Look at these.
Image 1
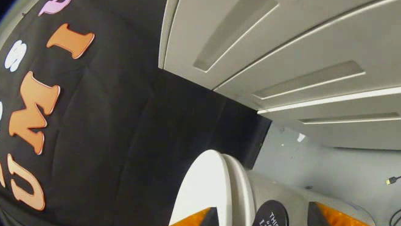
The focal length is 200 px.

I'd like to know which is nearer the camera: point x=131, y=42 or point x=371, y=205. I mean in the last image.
point x=371, y=205
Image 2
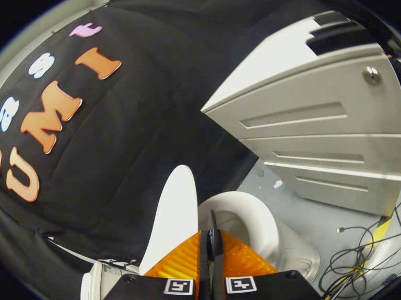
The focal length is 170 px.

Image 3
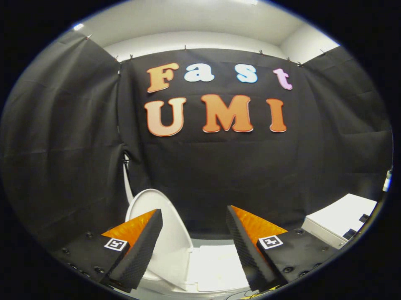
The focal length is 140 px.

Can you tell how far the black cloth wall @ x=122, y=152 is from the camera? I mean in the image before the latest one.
37.2 inches
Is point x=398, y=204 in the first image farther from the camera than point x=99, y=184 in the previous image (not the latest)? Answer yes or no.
no
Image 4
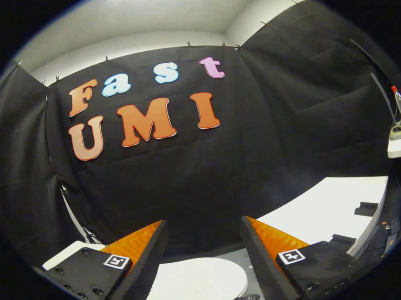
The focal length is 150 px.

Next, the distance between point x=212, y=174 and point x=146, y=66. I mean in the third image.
57.3 inches
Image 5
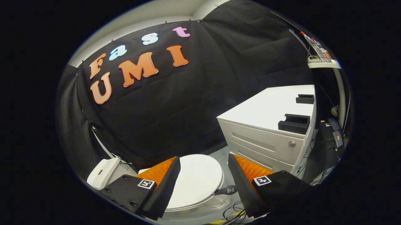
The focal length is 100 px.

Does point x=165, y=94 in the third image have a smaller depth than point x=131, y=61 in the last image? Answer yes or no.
no
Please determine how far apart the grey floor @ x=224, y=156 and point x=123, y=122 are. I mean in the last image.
52.4 inches
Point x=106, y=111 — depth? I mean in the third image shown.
36.7 inches
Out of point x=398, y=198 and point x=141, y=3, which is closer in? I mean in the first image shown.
point x=398, y=198
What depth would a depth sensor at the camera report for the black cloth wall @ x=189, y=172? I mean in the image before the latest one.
43.7 inches
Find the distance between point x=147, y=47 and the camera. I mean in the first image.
29.7 inches
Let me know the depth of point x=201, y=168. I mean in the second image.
45.8 inches
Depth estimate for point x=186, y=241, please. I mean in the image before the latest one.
43.5 inches
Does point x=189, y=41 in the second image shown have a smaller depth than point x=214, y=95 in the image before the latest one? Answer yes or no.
yes
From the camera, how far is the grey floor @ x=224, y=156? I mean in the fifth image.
48.9 inches
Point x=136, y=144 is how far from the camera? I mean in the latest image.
39.8 inches
